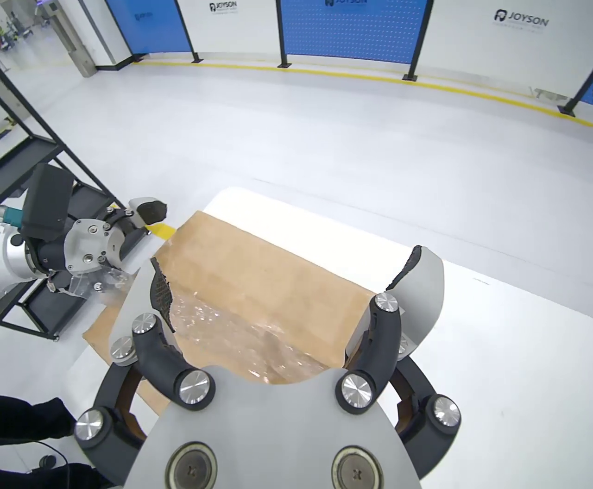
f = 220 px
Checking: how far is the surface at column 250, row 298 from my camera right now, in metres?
Roughly 0.279 metres.
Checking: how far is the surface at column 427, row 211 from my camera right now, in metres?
Roughly 1.283 metres.
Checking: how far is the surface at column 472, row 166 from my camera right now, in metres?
Roughly 1.421 metres.
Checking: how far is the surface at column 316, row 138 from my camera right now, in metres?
Roughly 1.782 metres.
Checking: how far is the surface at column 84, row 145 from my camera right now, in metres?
Roughly 2.066 metres.
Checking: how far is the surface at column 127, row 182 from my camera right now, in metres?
Roughly 1.704 metres.
